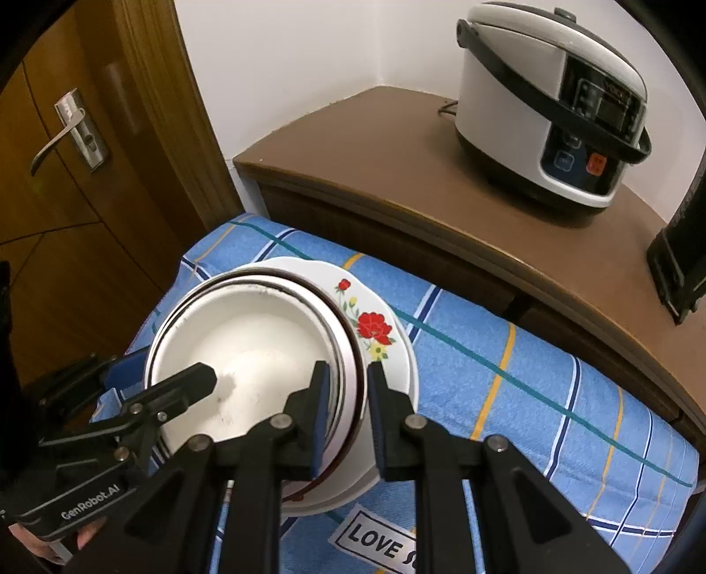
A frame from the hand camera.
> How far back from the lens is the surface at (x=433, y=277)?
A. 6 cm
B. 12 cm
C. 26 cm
C
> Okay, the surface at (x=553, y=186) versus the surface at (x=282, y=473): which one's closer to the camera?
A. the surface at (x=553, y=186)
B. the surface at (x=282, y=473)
B
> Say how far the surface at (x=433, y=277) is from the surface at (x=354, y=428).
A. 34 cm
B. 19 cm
B
